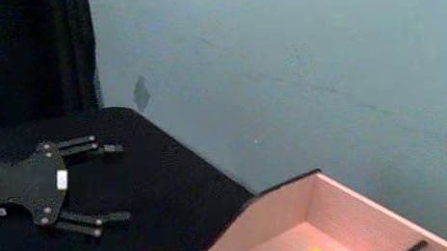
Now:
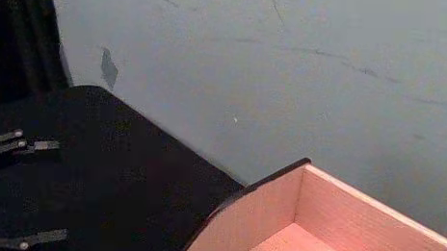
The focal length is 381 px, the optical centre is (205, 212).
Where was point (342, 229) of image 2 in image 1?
[345, 224]
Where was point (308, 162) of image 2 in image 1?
[319, 171]
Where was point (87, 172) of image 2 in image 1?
[123, 180]
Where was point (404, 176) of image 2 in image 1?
[395, 189]
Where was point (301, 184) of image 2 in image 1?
[312, 188]
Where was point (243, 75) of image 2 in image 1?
[265, 104]
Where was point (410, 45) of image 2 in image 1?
[400, 87]
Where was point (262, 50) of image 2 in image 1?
[283, 85]
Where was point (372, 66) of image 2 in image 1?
[371, 102]
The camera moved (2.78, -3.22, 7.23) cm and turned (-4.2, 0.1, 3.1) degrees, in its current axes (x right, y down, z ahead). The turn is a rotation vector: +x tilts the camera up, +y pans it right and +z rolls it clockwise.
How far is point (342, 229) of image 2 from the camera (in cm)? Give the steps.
Same point in image 1: (345, 224)
Lens distortion: small
Without the rotation = (345, 224) rotated by (4.2, -0.1, -3.1) degrees = (344, 188)
Parallax in y = 188 − 229 = -41 px
Pixels from centre = 188 − 212 = -24 px
Depth = (focal length × move down − pixels from centre × move ahead) / parallax = (381 × (-3.22) − (-24) × 7.23) / (-41) = (-1226.82 − (-173.52)) / (-41) = -1053.3 / (-41) = 25.7 cm
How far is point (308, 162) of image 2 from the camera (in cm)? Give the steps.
Same point in image 1: (319, 171)
Lens distortion: small
Without the rotation = (319, 171) rotated by (4.2, -0.1, -3.1) degrees = (316, 136)
Parallax in y = 136 − 162 = -26 px
Pixels from centre = 136 − 212 = -76 px
Depth = (focal length × move down − pixels from centre × move ahead) / parallax = (381 × (-3.22) − (-76) × 7.23) / (-26) = (-1226.82 − (-549.48)) / (-26) = -677.34 / (-26) = 26.1 cm
